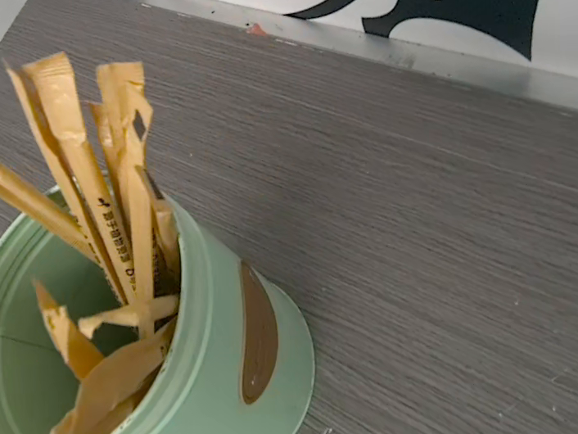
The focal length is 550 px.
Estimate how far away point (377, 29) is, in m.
0.417
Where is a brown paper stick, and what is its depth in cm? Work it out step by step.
Position in the image: (51, 75)
Opposite edges: (44, 59), (134, 286)
Size in pixels = sqrt((134 - 44)**2 + (286 - 59)**2) = 244 px
Real size ~ 8.0 cm
Depth = focal length * real size / size in pixels = 550 * 8.0 / 244 = 18.0 cm
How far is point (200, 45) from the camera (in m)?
0.470
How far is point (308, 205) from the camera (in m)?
0.369
